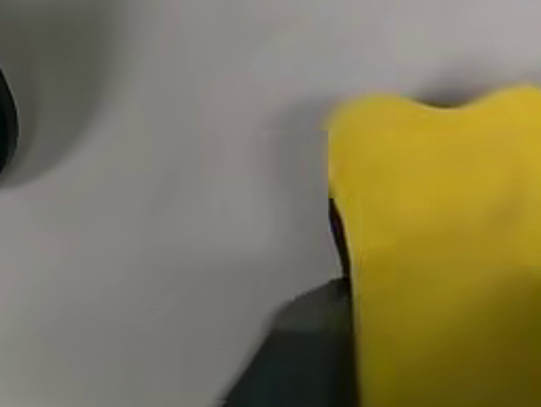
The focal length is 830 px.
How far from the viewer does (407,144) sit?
9.1 cm

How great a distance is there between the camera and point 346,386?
0.08 metres

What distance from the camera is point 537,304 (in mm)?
88

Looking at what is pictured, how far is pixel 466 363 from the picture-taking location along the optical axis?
0.09m

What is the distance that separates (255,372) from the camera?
0.08 m

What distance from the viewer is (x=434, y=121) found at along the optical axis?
0.299ft

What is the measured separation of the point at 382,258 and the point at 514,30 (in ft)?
0.14

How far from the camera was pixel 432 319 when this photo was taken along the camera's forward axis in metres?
0.09

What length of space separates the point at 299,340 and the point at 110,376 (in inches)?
2.04

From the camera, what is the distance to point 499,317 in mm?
88

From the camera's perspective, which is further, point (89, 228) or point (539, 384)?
point (89, 228)

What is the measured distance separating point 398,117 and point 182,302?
0.05 metres

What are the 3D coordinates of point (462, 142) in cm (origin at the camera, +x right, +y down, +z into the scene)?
(2.1, -0.7, 9.0)

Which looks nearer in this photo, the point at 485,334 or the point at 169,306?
the point at 485,334

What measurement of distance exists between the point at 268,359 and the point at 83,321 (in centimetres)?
5.2

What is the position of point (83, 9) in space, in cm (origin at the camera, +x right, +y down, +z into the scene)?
(-2.4, -2.6, 11.5)

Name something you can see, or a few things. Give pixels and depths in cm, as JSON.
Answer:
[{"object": "eraser", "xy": [464, 359], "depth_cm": 8.9}]
